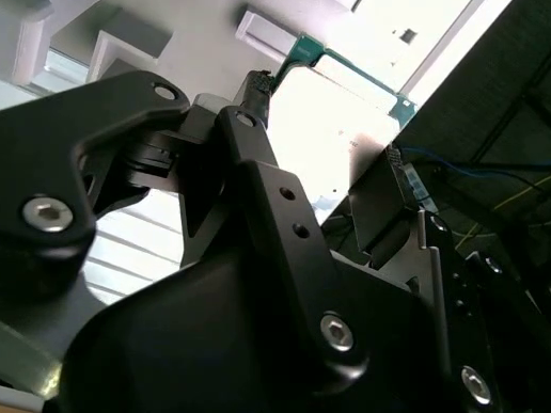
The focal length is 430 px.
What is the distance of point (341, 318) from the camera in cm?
7.0

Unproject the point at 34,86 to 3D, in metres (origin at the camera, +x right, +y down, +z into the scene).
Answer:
(-0.170, -0.084, 0.302)

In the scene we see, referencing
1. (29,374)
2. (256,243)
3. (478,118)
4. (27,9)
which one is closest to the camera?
(29,374)

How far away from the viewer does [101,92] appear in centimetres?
9.5

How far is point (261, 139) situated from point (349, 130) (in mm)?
48

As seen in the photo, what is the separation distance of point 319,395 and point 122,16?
256 mm

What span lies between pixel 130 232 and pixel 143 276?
63 millimetres

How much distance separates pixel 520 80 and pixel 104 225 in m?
1.137

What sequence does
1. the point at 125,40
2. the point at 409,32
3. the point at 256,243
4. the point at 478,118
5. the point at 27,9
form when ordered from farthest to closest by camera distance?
the point at 478,118
the point at 409,32
the point at 125,40
the point at 27,9
the point at 256,243

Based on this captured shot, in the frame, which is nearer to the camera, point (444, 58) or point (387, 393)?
point (387, 393)

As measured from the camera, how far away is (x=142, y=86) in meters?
0.104

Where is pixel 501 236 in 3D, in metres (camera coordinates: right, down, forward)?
(0.759, 0.101, 1.394)

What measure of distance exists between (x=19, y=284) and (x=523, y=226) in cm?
163.2

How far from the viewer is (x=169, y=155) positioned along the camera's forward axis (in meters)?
0.106

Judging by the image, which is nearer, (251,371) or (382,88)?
(251,371)

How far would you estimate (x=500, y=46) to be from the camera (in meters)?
1.050

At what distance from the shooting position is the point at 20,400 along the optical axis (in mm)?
954

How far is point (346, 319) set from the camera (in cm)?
7.0

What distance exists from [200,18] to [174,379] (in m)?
0.248

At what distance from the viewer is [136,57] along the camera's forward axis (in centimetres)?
26.4

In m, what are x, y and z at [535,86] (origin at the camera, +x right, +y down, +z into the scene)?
(0.698, -0.321, 1.109)

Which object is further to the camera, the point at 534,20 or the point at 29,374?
the point at 534,20

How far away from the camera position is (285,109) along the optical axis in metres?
0.139
